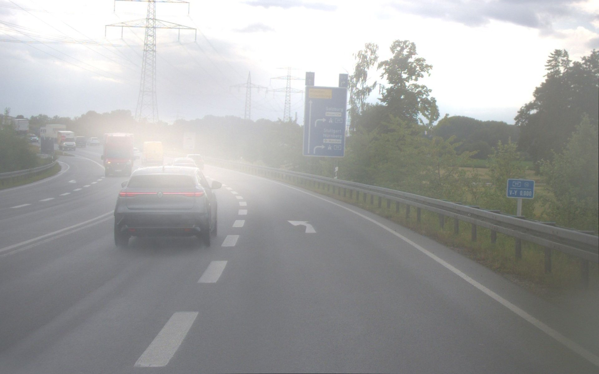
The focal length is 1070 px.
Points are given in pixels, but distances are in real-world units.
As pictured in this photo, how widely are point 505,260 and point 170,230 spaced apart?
5714mm

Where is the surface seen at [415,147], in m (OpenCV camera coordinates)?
(7.22, -2.18, 65.37)

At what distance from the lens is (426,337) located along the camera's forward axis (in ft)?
31.4

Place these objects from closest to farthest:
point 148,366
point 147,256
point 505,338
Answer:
point 148,366 → point 505,338 → point 147,256

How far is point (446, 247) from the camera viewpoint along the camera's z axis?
19.6 meters

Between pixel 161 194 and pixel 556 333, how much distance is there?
9.90 meters

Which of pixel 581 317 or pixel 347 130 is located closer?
pixel 581 317

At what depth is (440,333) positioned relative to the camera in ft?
32.6

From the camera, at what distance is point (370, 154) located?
250 ft

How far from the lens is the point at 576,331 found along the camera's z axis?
9896mm

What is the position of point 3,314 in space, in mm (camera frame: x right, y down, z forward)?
(-3085, 1366, 11202)

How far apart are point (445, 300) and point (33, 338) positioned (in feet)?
15.6

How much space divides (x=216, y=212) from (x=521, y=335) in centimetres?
945

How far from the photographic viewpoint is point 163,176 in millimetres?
18485

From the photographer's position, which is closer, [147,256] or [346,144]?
[147,256]

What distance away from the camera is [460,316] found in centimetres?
1088

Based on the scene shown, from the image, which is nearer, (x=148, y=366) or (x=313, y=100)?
(x=148, y=366)

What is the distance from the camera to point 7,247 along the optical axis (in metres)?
19.8

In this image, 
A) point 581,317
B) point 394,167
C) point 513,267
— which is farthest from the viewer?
point 394,167

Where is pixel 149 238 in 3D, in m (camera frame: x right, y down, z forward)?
(-2.54, 0.94, 18.36)

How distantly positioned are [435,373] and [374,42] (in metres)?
62.8

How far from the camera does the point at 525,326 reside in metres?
10.2

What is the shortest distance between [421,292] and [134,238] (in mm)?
6853
